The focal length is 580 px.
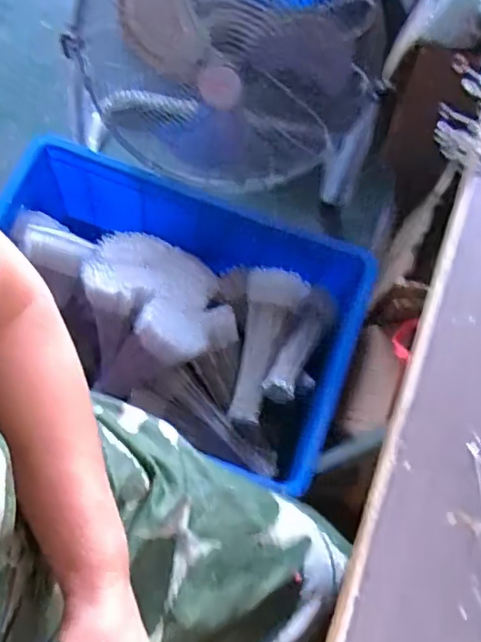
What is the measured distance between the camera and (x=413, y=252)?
0.881 metres

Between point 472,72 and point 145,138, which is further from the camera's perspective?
point 145,138

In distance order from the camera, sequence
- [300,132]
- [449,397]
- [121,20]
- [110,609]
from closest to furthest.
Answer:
[110,609] < [449,397] < [121,20] < [300,132]

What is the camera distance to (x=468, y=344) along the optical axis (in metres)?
0.451

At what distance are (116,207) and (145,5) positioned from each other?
0.328 m

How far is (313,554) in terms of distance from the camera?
1.604ft

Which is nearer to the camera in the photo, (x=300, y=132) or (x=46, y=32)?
(x=300, y=132)

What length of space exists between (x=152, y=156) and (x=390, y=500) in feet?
3.169

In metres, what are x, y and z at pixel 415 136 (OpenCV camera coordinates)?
(0.299, -0.317, 1.063)

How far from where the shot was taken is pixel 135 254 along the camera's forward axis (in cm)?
90.1

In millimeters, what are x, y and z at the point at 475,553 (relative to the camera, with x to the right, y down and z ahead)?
(155, 154, 392)

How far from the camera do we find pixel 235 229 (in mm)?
1014

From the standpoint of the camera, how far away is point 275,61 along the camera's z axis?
1.012 m

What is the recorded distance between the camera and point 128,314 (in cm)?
85.4

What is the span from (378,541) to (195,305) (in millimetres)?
547

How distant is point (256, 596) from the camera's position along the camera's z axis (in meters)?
0.455

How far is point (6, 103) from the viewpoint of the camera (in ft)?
4.673

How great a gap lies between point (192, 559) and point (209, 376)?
1.549 ft

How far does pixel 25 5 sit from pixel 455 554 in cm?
150.4

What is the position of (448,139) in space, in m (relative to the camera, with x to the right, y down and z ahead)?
(0.165, -0.144, 0.495)

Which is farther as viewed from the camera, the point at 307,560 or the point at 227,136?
the point at 227,136

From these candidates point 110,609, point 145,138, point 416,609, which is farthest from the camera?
point 145,138

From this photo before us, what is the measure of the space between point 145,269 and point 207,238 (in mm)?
208
